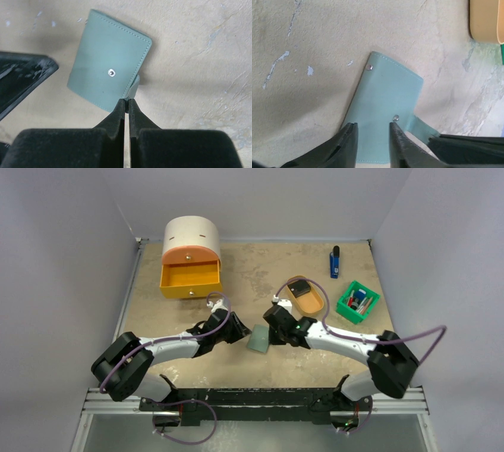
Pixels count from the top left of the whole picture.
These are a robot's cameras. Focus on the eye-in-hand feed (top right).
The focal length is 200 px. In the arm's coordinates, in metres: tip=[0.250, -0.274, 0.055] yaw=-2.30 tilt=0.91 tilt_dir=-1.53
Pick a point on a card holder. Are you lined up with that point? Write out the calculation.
Card holder: at (387, 91)
Where the gripper would land if it went straight down: (340, 111)
Error right in the picture ≈ 0.054 m
Error up in the picture ≈ 0.011 m
Picture right, in the arm's axes = (cos(yaw), sin(yaw)) = (cos(-2.30), sin(-2.30)) = (-0.666, -0.746)
Picture up, in the arm's axes = (-sin(yaw), cos(yaw)) = (0.746, -0.666)
Move = error right × picture right + error up × picture up = 0.054 × (-0.666, -0.746) + 0.011 × (0.746, -0.666) = (-0.028, -0.048) m
New position = tip + move = (0.250, -0.274) + (-0.028, -0.048) = (0.222, -0.322) m
Length of the move = √((-0.028)² + (-0.048)²) = 0.056 m
Lined up (within 0.02 m)? 0.056 ≥ 0.02, so no
